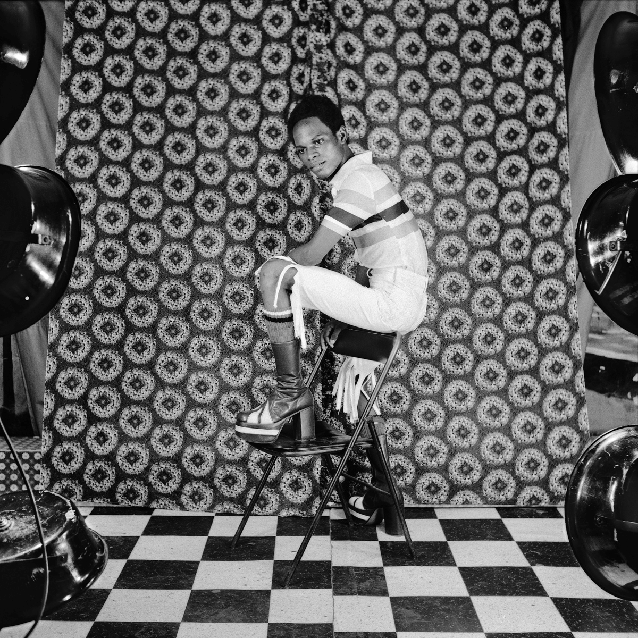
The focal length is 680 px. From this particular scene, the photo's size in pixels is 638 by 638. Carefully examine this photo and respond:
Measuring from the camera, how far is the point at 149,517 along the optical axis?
10.2ft

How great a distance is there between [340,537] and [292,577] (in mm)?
424

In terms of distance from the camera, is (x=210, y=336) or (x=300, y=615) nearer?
(x=300, y=615)

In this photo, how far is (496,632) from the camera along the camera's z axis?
7.11 feet

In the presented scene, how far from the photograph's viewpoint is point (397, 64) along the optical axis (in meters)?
3.13

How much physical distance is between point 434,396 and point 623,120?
1766mm

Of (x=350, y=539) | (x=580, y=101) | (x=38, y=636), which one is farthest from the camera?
(x=580, y=101)

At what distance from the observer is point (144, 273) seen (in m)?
3.19

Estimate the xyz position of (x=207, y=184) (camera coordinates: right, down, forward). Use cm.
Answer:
(-52, -63, 315)

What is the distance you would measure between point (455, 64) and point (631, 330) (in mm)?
1957

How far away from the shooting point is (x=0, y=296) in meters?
1.57

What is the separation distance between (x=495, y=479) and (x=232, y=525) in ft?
4.13

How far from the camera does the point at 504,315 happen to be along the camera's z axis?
10.5ft

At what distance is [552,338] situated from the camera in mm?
3215

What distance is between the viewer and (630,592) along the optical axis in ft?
5.41

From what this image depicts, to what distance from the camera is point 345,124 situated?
3.06m

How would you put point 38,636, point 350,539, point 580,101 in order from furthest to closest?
point 580,101
point 350,539
point 38,636

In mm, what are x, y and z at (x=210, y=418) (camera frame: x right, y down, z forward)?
(-509, 469, 3186)

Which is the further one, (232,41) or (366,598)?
(232,41)

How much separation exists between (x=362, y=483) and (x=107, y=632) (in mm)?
1067

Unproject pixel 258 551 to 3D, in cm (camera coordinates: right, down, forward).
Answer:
(-25, 94, 275)

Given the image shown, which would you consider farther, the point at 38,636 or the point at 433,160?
the point at 433,160

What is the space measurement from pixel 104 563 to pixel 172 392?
1.45 meters
